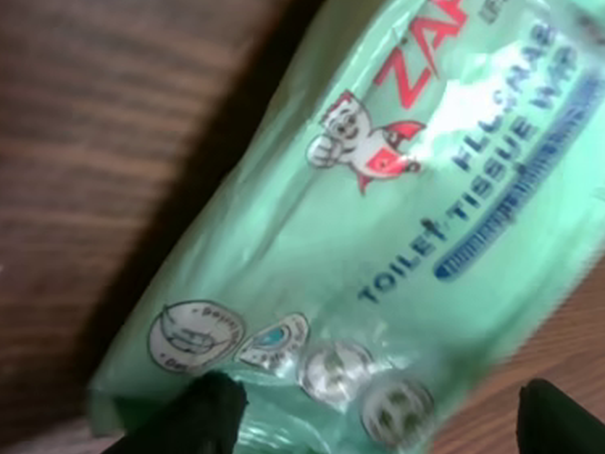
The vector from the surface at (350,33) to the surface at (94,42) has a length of 4 centimetres.
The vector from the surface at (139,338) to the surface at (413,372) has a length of 6 centimetres.
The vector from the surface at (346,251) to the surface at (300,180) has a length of 2 centimetres.
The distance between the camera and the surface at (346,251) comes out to 10 centimetres.
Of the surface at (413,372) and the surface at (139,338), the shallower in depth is the surface at (139,338).
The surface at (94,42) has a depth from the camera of 8 centimetres.
